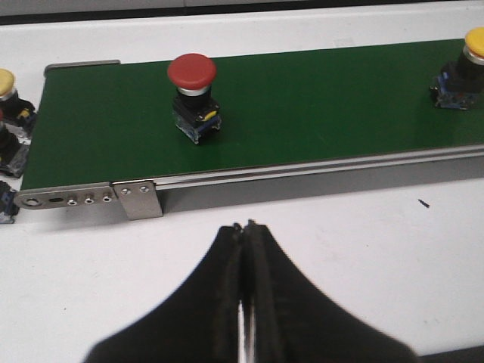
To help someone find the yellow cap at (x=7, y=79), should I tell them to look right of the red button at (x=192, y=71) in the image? No
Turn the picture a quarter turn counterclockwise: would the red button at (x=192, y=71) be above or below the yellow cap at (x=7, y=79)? Above
